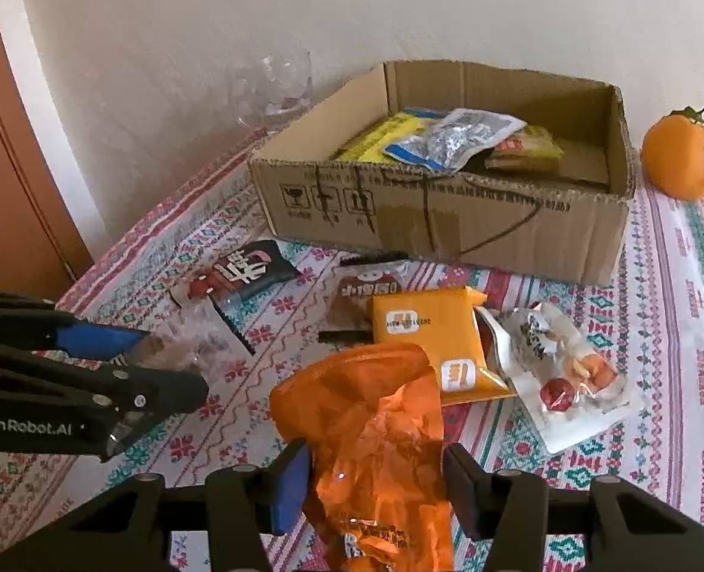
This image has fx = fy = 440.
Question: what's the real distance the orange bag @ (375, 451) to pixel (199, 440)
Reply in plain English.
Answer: The orange bag @ (375, 451) and pixel (199, 440) are 13.3 cm apart.

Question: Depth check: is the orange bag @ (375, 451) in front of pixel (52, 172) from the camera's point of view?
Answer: yes

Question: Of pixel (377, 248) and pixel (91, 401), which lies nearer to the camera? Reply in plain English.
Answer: Between pixel (377, 248) and pixel (91, 401), the one closer to the camera is pixel (91, 401).

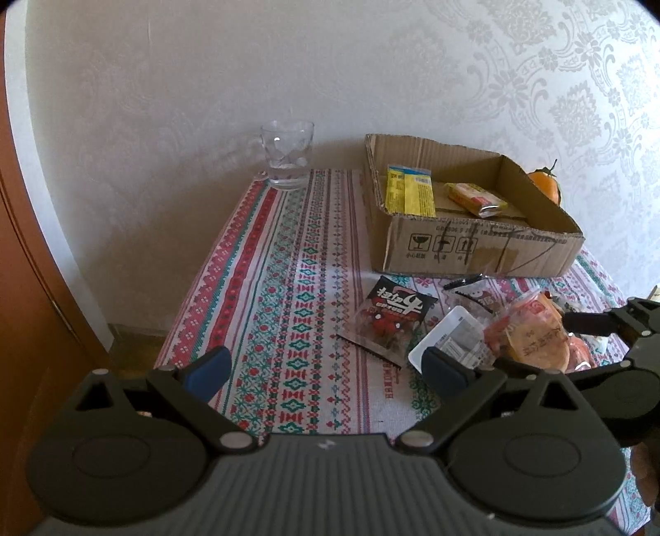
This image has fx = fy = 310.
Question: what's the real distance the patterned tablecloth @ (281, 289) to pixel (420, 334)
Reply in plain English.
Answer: The patterned tablecloth @ (281, 289) and pixel (420, 334) are 13.2 cm apart.

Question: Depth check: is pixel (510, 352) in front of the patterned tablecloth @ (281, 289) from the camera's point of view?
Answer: yes

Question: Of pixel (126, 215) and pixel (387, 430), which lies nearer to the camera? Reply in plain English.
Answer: Between pixel (126, 215) and pixel (387, 430), the one closer to the camera is pixel (387, 430).

